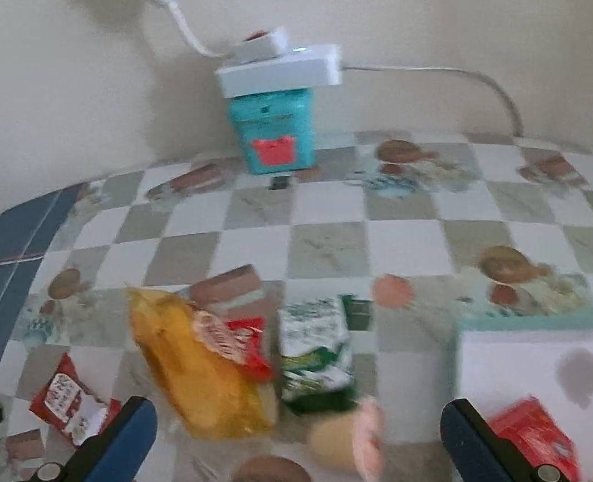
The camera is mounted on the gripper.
<question>What's the camera's distance to point (64, 269)? I need it in centimeters. Just the number.</question>
<answer>32.7</answer>
<question>For point (424, 141) and the tray near (568, 330), whose distance to the camera is larger?</question>
<answer>point (424, 141)</answer>
<question>From where the camera stands, is point (3, 309) or point (278, 401) closer?</question>
<answer>point (278, 401)</answer>
<question>Where along the depth axis is point (317, 116), counting from the camera? I need it in centimeters. Just the number.</question>
<answer>39.2</answer>
